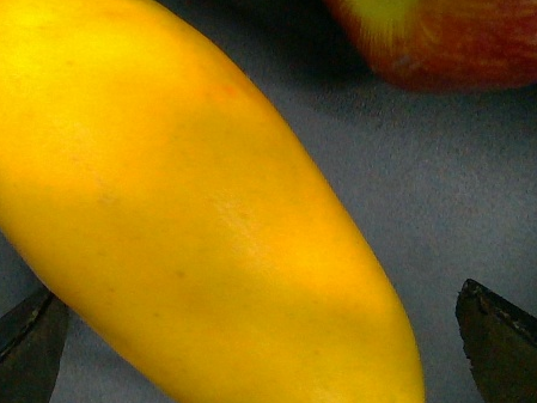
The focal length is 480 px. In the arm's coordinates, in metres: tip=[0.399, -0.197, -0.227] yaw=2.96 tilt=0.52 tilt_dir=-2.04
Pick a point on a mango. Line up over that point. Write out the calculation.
Mango: pixel (177, 217)
Spot straight below the gripper: (251, 291)
Offset right in the picture ≈ -0.019 m
Offset up in the picture ≈ 0.018 m
Picture right, in the arm's axes = (cos(yaw), sin(yaw)) = (cos(2.96), sin(2.96)) = (-0.984, 0.181)
Picture up, in the arm's axes = (-sin(yaw), cos(yaw)) = (-0.181, -0.984)
Move = offset right × picture right + offset up × picture up = -0.019 × (-0.984, 0.181) + 0.018 × (-0.181, -0.984) = (0.015, -0.021) m
Goal = tip + move = (0.399, -0.197) + (0.015, -0.021) = (0.414, -0.218) m
Length of the move = √(0.015² + (-0.021)²) = 0.026 m
Lined up before the move (within 0.02 m)? 0.026 ≥ 0.02, so no
